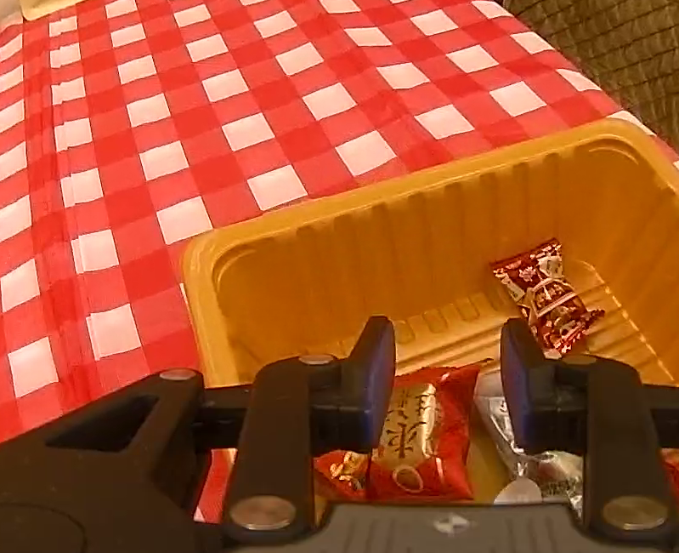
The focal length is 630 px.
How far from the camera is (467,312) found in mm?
298

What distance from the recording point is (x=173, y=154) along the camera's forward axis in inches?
15.06

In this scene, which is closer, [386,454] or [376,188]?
[386,454]

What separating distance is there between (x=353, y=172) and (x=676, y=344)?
20.0 centimetres

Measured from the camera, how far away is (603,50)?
2.739 ft

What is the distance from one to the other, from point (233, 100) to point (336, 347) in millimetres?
204

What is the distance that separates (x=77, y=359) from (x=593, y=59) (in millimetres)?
846

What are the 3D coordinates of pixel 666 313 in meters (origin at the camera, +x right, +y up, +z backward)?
(0.149, -0.021, -0.265)

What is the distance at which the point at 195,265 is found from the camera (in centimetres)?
24.6

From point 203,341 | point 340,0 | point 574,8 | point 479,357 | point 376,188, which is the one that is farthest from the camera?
point 574,8

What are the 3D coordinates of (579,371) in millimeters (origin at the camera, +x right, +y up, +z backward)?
(38, -16, -98)

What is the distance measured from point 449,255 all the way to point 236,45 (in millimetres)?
268

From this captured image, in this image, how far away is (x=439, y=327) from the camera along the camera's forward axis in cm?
29.5

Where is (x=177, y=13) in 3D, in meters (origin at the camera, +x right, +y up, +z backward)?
(-0.144, 0.214, -0.492)

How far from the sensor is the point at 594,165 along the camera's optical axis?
0.911 ft

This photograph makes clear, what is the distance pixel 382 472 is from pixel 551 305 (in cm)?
10.9

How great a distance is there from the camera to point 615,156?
0.894 ft

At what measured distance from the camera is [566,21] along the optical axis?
0.868 m

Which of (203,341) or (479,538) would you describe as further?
(203,341)

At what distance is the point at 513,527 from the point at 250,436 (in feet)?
0.120

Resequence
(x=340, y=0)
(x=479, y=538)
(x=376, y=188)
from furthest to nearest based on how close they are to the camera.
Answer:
(x=340, y=0)
(x=376, y=188)
(x=479, y=538)

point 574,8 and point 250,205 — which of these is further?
point 574,8

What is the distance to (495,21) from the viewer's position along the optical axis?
17.83 inches
